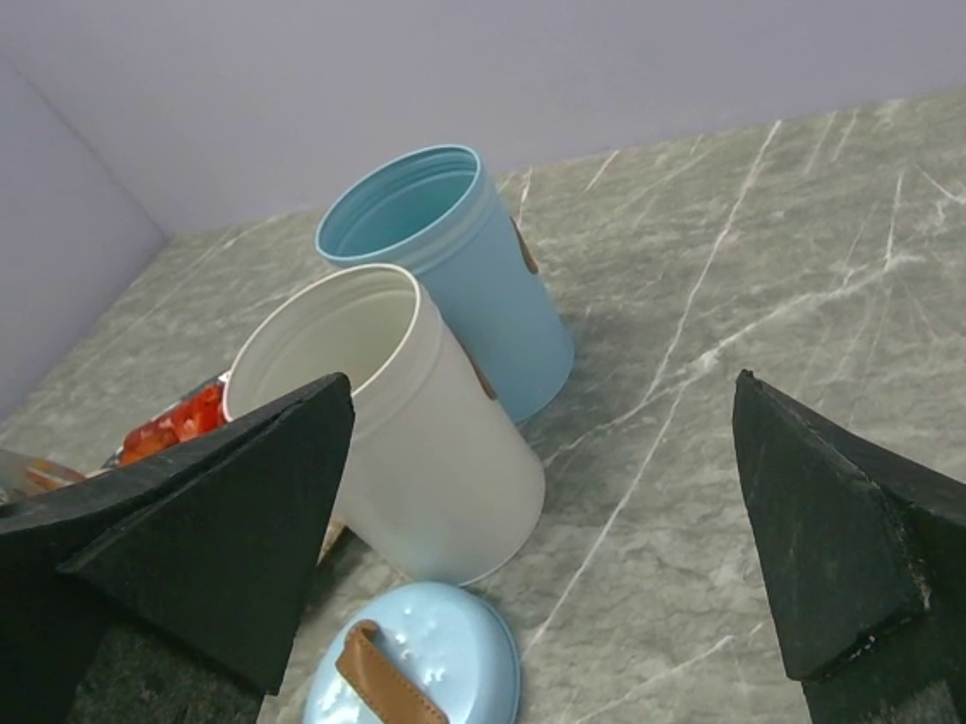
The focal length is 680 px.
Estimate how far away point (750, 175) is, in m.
0.547
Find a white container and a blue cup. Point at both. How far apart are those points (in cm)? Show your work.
White container: pixel (443, 482), depth ≈ 32.9 cm
Blue cup: pixel (483, 273), depth ≈ 38.9 cm
Gap across the image ≈ 10.6 cm
Depth gap = 38.9 − 32.9 = 6.0 cm
Total distance = √(gap across the image² + depth gap²) = √(10.6² + 6.0²) = 12.2 cm
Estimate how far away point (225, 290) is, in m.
0.731
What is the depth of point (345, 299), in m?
0.364
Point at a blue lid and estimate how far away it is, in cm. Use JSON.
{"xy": [448, 642], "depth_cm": 32.4}
